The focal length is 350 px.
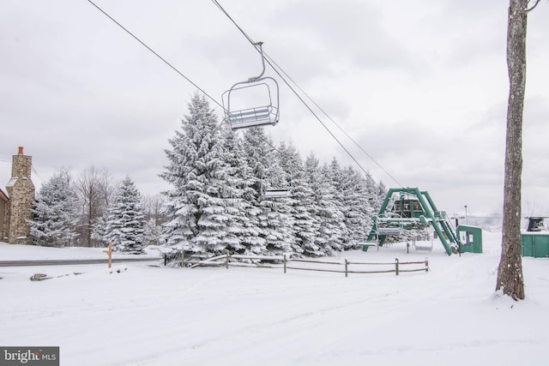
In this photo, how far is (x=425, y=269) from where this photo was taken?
18609 mm

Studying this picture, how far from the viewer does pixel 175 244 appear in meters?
20.2

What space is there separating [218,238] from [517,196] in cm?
1486

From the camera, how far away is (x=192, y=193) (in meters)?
20.0

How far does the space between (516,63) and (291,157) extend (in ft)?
70.6

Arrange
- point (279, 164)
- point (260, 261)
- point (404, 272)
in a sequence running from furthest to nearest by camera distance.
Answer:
point (279, 164) > point (260, 261) > point (404, 272)

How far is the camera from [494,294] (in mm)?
9078

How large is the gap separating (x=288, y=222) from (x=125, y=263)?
11385mm

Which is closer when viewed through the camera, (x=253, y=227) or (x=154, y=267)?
(x=154, y=267)

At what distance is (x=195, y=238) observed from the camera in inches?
779

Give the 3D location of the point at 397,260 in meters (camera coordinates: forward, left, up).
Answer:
(17.62, -6.13, -3.84)

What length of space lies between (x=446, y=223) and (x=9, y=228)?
38600mm

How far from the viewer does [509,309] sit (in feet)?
27.2

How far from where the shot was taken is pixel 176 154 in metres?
20.6

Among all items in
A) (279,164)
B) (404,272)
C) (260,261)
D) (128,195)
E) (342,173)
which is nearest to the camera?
(404,272)

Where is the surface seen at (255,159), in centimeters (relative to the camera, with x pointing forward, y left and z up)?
(2528, 138, 172)

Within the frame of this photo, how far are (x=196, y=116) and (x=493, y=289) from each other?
55.6 feet

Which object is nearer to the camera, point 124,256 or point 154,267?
point 154,267

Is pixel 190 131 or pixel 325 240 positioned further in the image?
pixel 325 240

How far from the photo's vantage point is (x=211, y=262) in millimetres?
18250

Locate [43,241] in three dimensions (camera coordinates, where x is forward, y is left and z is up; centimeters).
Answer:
(3159, 2063, -521)

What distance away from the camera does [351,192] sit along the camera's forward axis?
41.6m

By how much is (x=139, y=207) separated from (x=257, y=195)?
14778 mm
